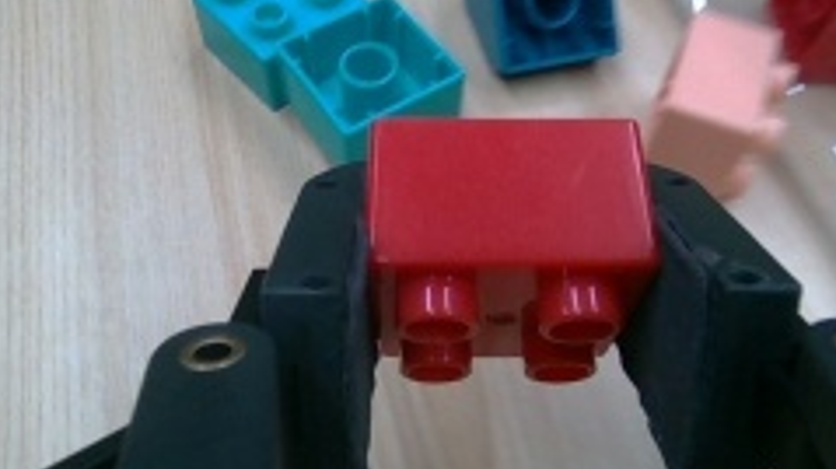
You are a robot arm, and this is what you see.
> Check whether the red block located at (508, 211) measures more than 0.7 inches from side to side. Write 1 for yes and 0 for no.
1
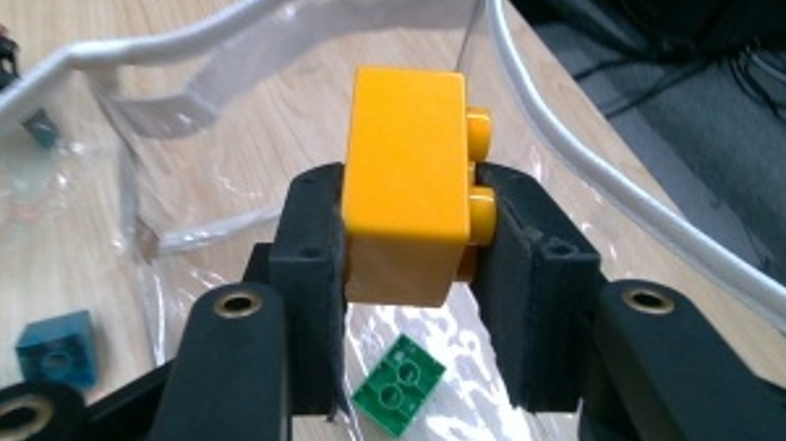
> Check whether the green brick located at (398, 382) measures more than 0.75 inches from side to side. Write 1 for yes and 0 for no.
1
